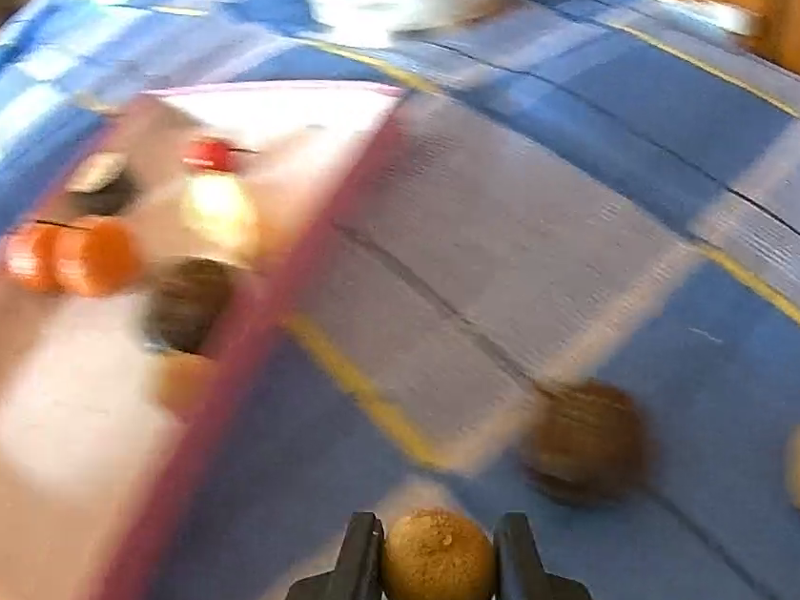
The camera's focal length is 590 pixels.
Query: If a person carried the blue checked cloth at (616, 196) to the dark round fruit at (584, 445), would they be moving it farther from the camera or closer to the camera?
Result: closer
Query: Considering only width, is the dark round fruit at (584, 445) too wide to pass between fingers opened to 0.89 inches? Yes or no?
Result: Yes.
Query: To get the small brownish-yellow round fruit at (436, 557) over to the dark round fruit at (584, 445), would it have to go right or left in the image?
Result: right
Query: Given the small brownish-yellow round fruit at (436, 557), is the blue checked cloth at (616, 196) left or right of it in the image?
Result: right
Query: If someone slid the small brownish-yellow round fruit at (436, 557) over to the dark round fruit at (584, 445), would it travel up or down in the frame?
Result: up
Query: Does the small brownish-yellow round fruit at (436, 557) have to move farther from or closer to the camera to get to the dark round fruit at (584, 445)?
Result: farther
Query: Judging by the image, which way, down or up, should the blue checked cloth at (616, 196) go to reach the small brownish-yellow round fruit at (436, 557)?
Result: down
